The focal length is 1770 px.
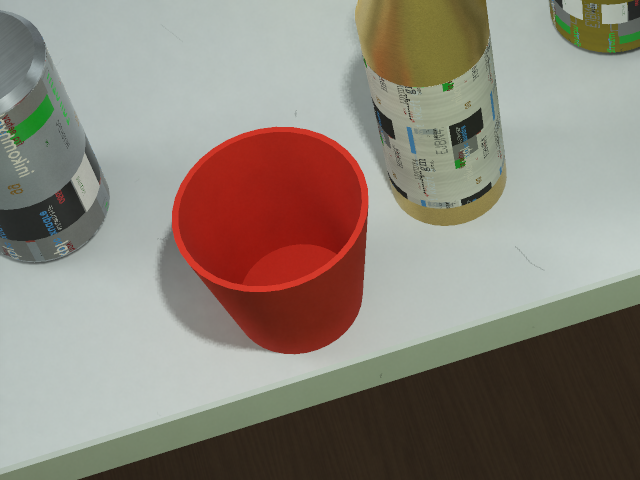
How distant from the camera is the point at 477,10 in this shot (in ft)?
2.48

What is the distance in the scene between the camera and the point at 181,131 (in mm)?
913

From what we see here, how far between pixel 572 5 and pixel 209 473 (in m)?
0.78

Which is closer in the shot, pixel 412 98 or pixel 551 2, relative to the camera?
pixel 412 98

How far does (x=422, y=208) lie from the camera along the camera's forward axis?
0.85m

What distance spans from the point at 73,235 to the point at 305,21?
0.18 metres

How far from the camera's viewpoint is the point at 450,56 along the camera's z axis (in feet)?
2.47

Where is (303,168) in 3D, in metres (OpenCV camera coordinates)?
(-0.008, -0.033, 0.819)

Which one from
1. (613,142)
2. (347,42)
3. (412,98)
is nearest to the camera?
(412,98)

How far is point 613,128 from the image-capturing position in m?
0.87

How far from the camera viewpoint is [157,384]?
83.2cm

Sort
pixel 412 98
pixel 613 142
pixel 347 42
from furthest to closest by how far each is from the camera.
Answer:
pixel 347 42
pixel 613 142
pixel 412 98

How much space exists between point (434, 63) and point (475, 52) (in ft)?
0.07

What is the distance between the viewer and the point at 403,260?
848 mm

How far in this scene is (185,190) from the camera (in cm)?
79.6

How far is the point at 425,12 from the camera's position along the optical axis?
0.74 meters

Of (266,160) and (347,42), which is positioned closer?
(266,160)

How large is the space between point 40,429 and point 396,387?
76.2 cm

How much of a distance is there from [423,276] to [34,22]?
28.0 cm

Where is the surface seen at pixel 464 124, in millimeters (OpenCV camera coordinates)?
(65, -52, 794)

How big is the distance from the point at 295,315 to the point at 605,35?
0.737 feet

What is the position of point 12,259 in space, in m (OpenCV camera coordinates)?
(-0.154, 0.010, 0.885)

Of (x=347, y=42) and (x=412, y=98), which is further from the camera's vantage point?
(x=347, y=42)
